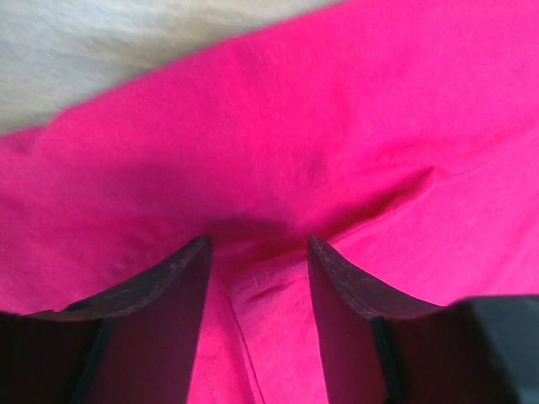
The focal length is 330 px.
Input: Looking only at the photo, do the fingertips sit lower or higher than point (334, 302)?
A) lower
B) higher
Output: B
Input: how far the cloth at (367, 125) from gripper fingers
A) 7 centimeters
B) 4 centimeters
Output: A
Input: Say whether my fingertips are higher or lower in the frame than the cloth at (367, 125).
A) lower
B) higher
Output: A
